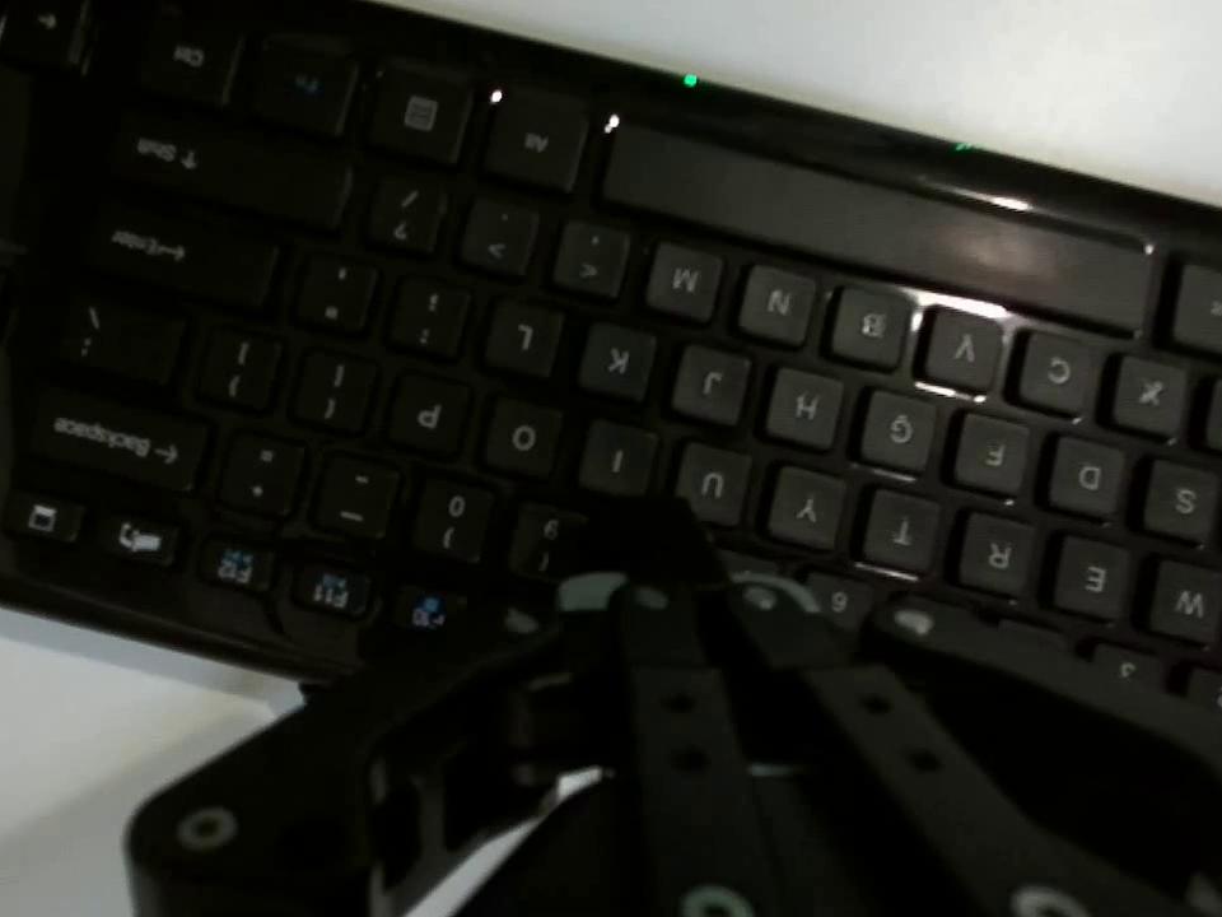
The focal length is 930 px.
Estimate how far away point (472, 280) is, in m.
0.186
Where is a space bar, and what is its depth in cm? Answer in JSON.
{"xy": [1069, 275], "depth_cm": 18.5}
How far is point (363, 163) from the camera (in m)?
0.188
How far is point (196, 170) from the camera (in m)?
0.185
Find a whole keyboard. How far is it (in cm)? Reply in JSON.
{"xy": [192, 310], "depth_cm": 18.5}
